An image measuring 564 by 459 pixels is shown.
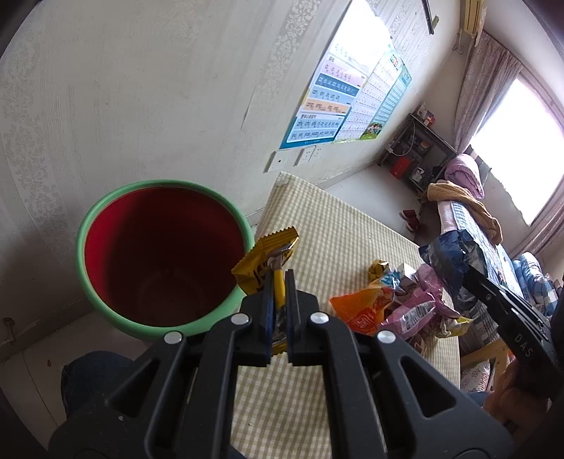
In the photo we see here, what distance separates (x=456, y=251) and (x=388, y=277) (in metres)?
0.19

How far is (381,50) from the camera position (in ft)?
2.00

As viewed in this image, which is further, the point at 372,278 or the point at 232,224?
the point at 372,278

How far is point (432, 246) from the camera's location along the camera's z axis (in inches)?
6.40

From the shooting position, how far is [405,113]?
171.2 cm

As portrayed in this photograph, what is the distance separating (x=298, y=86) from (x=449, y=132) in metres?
2.48

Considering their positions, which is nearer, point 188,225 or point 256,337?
point 256,337

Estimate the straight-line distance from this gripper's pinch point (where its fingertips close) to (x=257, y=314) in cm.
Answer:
4.7

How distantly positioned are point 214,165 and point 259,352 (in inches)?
20.77

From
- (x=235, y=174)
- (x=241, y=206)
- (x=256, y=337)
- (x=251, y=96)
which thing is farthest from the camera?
(x=241, y=206)

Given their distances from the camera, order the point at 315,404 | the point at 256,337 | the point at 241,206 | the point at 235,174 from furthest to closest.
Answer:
1. the point at 241,206
2. the point at 235,174
3. the point at 315,404
4. the point at 256,337

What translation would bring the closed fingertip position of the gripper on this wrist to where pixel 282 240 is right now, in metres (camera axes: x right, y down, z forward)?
(0.001, -0.023, 0.006)

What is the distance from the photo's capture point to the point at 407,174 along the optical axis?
2232mm

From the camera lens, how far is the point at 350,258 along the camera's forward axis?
1.294 ft

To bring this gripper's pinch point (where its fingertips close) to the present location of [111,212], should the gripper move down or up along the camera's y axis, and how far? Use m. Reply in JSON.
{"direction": "up", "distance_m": 0.049}

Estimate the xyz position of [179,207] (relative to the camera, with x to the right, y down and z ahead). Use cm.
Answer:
(-17.5, -2.5, 34.7)

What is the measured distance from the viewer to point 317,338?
0.07 m

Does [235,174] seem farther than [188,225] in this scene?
Yes

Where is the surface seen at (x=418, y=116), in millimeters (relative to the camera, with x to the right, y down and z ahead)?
(1639, -1244, 1972)

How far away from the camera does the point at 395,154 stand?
7.058ft

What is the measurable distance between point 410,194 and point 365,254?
2.17 meters

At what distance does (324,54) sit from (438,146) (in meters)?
2.36

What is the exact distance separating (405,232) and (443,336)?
140.1 cm

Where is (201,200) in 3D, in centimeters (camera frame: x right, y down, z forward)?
(-12.8, -3.4, 33.5)

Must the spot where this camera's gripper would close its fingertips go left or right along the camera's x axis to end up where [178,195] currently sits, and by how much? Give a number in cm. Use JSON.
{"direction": "left", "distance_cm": 16.9}

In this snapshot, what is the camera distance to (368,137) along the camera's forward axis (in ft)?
4.41

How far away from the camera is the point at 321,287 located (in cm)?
32.6
